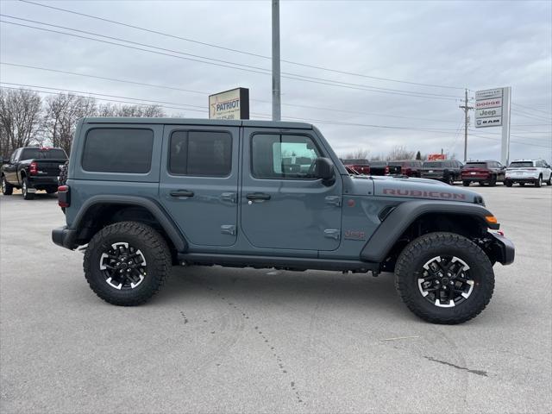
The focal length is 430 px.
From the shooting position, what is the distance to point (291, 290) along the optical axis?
515 cm

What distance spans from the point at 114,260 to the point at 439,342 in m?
3.25

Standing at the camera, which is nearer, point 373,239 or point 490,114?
point 373,239

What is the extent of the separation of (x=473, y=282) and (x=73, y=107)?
6639cm

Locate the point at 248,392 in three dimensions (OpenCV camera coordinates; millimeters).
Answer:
(-178, 1219, 2828)

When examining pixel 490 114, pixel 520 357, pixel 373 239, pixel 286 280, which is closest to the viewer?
pixel 520 357

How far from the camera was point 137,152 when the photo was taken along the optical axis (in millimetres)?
4562

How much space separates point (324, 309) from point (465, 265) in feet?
4.72

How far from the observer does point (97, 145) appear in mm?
4621

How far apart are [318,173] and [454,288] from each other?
1.70 metres

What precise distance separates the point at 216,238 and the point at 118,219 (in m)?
1.22

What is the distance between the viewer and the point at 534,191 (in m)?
22.9

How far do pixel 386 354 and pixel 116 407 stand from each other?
200 centimetres

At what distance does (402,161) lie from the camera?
112 feet

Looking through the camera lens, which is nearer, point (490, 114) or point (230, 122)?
point (230, 122)

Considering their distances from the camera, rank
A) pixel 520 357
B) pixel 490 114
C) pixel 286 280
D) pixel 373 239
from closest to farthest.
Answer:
pixel 520 357, pixel 373 239, pixel 286 280, pixel 490 114

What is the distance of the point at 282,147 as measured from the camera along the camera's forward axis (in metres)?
4.40

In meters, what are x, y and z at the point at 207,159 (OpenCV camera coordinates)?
(-0.71, -0.50, 4.49)

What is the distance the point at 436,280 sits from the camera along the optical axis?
411cm

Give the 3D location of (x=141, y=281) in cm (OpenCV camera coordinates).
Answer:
(-140, 77, 447)

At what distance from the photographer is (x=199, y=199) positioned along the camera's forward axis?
442 cm

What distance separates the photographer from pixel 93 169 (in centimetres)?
461
